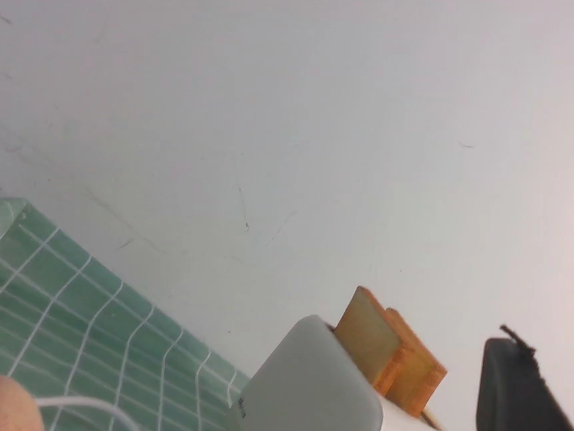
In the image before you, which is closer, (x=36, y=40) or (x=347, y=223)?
(x=36, y=40)

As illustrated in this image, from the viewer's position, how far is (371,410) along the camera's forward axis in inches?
18.18

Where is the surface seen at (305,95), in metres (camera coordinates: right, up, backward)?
(0.024, 0.150, -0.755)

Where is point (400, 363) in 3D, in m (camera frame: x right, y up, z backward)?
(0.099, -0.129, -0.512)

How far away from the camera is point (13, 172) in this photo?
28.82 inches

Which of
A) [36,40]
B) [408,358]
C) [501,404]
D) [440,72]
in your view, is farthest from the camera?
[440,72]

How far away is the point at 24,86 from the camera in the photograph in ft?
2.33

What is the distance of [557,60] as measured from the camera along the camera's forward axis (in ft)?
2.61

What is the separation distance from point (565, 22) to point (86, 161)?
25.24 inches

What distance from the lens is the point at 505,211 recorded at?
2.775 ft

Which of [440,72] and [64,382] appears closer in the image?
[64,382]

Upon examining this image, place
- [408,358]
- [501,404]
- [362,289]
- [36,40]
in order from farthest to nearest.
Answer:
[36,40] → [362,289] → [408,358] → [501,404]

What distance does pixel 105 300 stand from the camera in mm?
733

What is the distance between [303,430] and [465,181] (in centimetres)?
46.4

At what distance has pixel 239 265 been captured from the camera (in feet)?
2.65

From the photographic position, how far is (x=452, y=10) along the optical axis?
0.75m

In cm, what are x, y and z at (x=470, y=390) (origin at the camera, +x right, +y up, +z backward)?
(29.1, -27.7, -92.6)

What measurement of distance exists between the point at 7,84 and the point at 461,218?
0.59m

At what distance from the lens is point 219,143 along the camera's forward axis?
0.76m

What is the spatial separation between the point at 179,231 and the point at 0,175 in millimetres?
208

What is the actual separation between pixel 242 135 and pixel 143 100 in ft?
0.40

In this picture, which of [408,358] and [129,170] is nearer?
[408,358]

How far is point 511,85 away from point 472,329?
1.197 feet
